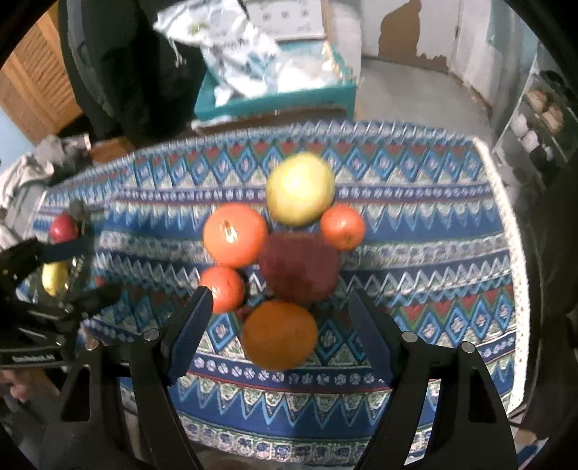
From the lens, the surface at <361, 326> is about 86 millimetres away.
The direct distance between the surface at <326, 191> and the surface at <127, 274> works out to 270 millimetres.
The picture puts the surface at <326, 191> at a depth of 212 millimetres.
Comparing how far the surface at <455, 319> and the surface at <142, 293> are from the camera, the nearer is the surface at <455, 319>.
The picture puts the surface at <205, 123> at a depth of 433 millimetres.
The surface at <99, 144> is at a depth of 735 millimetres.
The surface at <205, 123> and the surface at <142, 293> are 375 millimetres apart.
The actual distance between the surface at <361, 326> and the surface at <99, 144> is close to 1196 millimetres.
